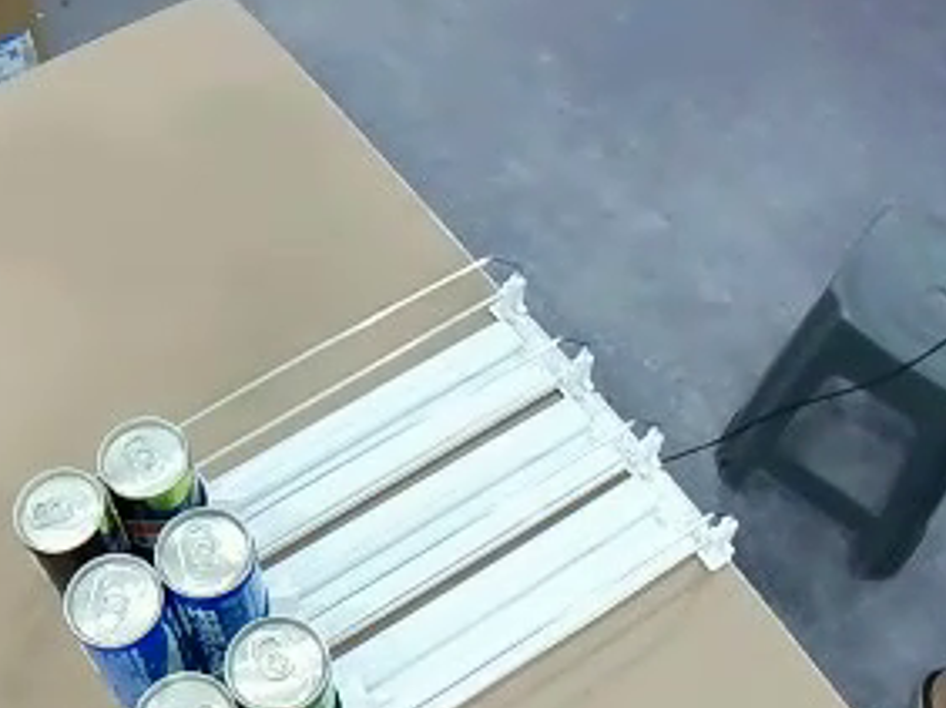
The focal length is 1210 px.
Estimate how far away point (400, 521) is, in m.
0.77
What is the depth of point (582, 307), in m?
1.93
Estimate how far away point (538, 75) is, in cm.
216.4
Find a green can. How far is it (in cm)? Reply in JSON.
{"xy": [276, 672], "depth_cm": 58.7}
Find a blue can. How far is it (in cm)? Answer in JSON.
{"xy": [209, 548], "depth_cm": 61.7}
